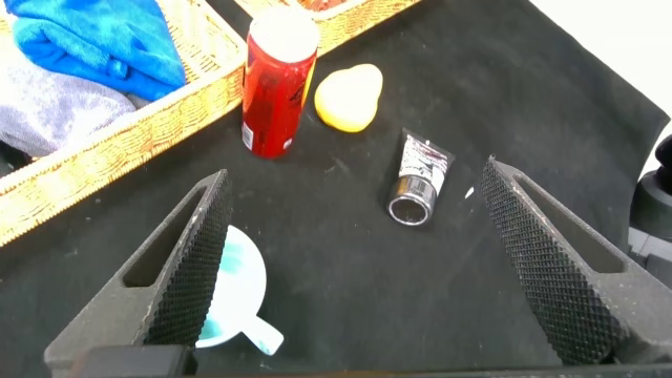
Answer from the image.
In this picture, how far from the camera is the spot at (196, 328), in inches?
3.4
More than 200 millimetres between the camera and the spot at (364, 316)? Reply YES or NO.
YES
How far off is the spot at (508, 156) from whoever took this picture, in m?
0.471
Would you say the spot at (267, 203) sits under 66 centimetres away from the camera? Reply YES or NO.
YES
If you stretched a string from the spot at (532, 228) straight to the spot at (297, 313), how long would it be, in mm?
245
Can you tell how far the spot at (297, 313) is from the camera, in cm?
30.5
